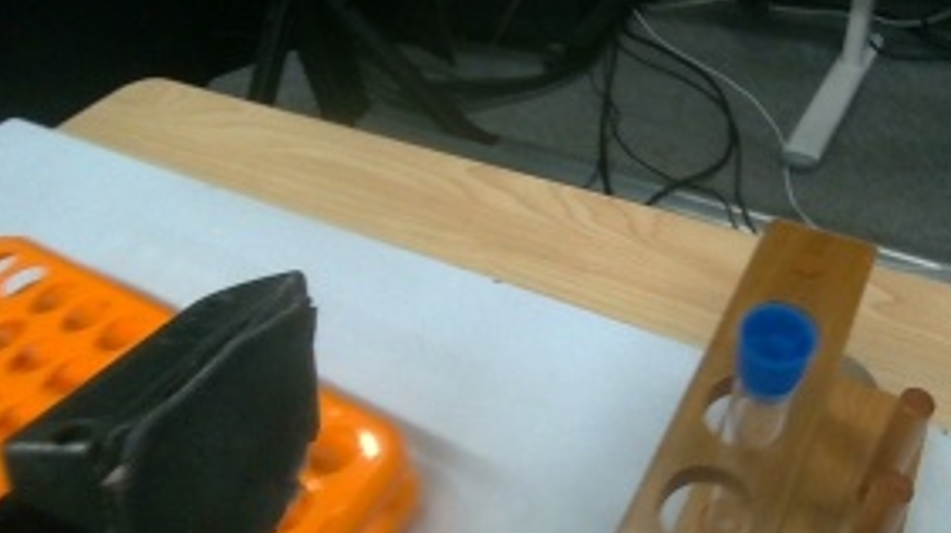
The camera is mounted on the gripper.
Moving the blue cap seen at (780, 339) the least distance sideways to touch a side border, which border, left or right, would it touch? right
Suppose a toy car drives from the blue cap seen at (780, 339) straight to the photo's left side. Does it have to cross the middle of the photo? yes
